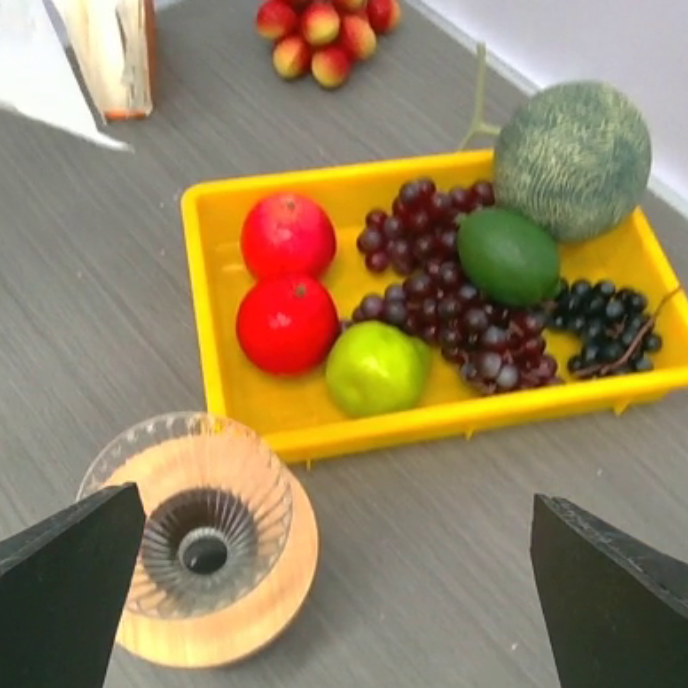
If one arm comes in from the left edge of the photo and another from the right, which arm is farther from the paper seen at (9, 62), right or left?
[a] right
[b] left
a
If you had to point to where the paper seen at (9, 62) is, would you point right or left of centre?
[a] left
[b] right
a
